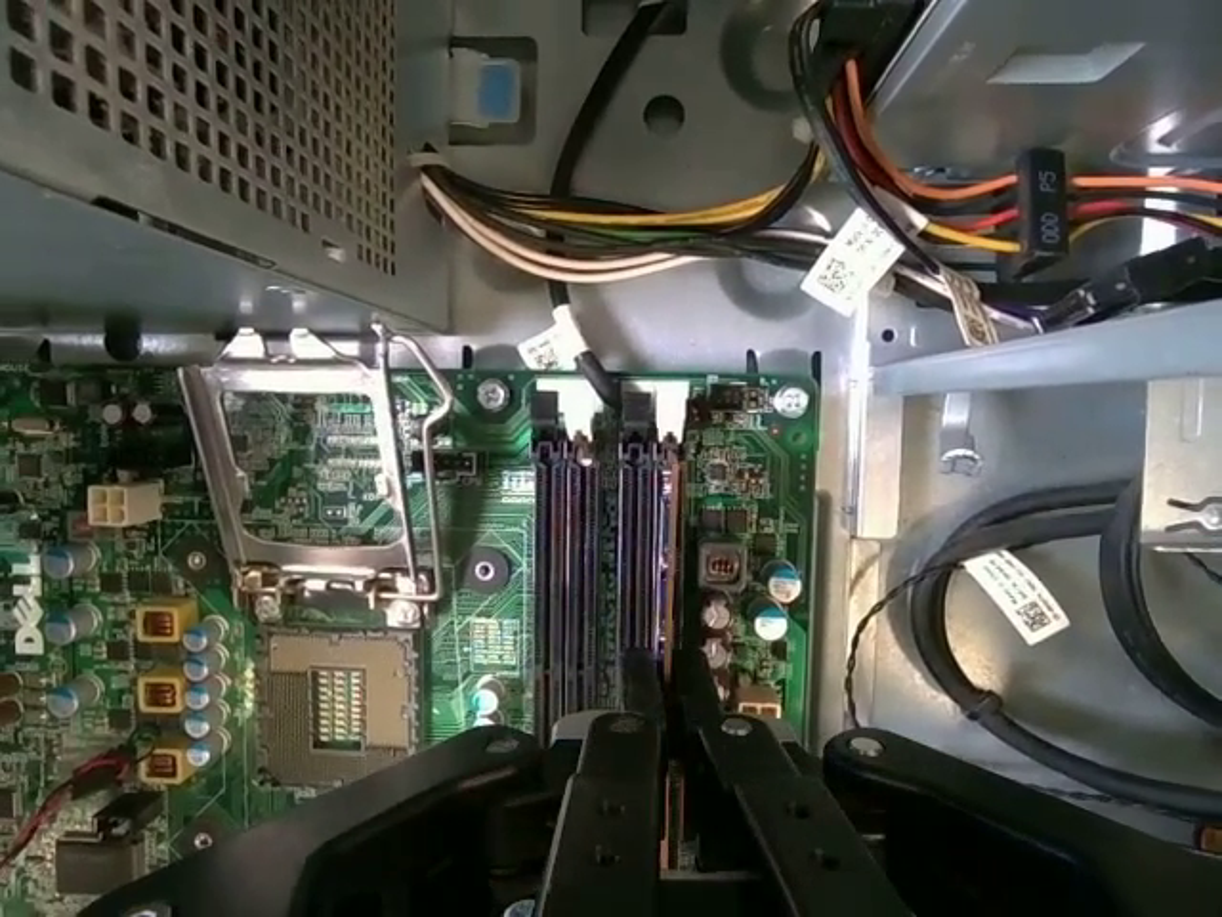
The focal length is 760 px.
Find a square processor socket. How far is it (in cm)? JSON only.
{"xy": [337, 692], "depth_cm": 19.2}
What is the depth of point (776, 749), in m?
0.109
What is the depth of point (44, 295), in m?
0.136
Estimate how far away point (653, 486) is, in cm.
16.7
